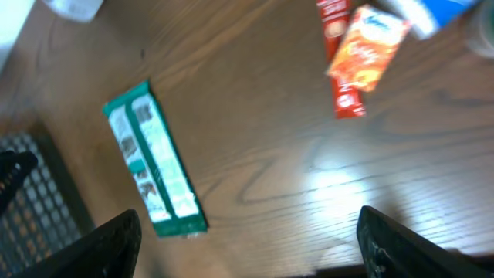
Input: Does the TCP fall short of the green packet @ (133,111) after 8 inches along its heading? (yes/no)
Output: Yes
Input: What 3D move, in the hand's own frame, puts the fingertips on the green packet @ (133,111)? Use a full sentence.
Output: Move 21.3 centimeters to the left, 7.9 centimeters down and 37.6 centimeters forward.
